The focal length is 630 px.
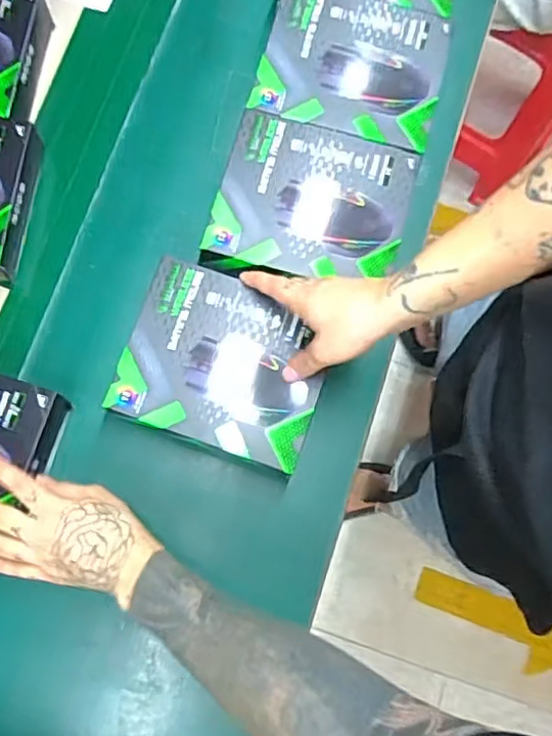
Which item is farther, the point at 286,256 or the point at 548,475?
the point at 286,256

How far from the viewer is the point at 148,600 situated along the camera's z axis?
450 millimetres

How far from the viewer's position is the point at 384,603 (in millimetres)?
1289

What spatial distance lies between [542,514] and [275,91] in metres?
0.470

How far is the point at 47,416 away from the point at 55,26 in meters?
0.459

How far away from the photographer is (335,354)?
528 mm

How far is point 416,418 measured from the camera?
53.64 inches

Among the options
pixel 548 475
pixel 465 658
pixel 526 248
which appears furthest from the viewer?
pixel 465 658

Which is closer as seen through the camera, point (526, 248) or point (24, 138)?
point (526, 248)

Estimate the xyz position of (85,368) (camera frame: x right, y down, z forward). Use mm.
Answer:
(-193, 0, 617)

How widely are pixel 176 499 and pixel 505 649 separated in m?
0.961

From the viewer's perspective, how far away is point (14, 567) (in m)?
0.489

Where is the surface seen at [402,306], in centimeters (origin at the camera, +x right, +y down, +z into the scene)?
(9.3, -4.5, 48.9)

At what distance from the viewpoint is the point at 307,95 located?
0.648m

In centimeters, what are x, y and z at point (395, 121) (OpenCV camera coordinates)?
(11.5, -24.4, 65.4)

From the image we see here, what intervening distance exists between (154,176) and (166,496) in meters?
0.339

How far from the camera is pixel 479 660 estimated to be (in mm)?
1271

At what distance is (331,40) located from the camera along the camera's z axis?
664 millimetres

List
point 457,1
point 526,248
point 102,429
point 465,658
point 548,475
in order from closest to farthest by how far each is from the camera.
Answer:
point 548,475 → point 526,248 → point 102,429 → point 457,1 → point 465,658

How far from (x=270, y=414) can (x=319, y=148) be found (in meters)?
0.270

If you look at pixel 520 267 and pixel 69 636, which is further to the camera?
pixel 69 636

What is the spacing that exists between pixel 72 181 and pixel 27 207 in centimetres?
9.7

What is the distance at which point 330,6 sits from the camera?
2.202ft
